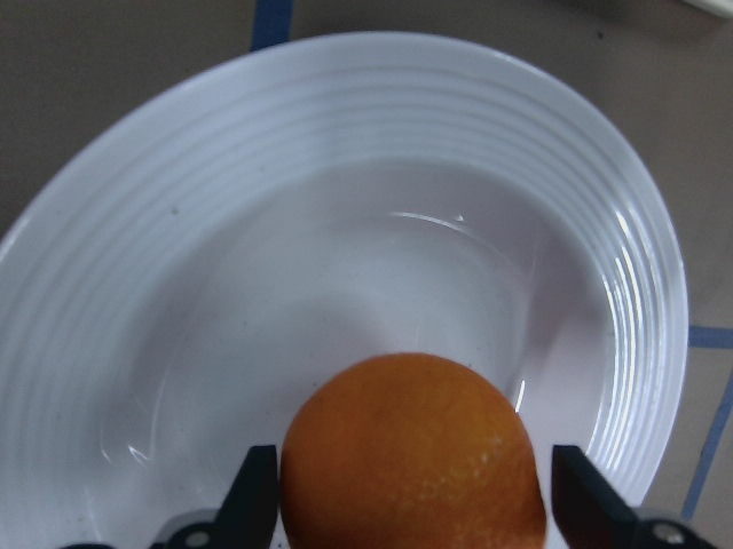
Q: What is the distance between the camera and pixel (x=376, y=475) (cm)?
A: 11.8 cm
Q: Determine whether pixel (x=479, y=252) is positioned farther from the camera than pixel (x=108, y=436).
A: yes
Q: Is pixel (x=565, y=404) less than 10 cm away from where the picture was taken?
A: no
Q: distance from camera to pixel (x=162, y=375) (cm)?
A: 13.9 cm
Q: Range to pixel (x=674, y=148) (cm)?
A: 20.2 cm
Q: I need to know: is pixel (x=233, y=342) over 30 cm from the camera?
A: no
